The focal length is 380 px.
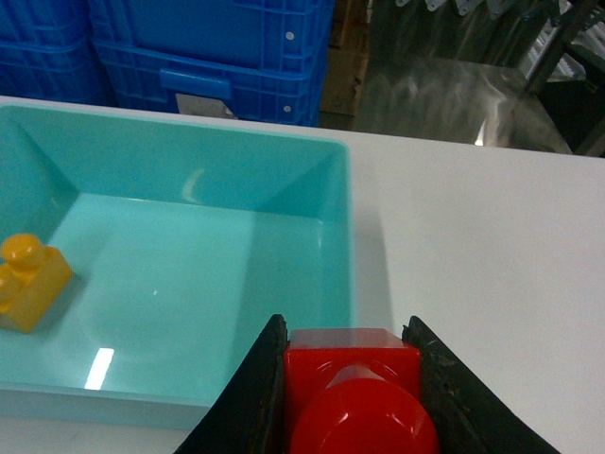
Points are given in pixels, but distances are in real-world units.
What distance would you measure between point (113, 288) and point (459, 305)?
1.063 feet

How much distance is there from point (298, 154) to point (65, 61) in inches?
15.92

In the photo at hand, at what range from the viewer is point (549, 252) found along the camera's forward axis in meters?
0.44

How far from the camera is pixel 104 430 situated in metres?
0.26

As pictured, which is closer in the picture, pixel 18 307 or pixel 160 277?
pixel 18 307

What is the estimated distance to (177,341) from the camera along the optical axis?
311mm

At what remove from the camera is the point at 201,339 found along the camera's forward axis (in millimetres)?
315

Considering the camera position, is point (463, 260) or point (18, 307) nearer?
point (18, 307)

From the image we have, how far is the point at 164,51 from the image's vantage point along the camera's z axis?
536 mm

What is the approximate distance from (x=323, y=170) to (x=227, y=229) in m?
0.12

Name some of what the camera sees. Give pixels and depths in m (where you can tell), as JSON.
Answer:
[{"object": "red block", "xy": [353, 383], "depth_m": 0.068}, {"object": "blue box", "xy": [340, 236]}]

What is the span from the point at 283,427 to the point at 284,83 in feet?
1.76

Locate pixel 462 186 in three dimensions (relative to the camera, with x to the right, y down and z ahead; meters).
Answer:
(0.202, -0.065, 0.492)

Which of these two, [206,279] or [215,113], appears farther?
[215,113]

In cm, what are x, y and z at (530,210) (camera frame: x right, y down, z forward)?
(28.3, -3.4, 47.8)

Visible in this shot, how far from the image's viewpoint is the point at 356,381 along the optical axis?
6.8 cm

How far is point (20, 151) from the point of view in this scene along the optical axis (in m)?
0.35

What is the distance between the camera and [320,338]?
3.46 inches
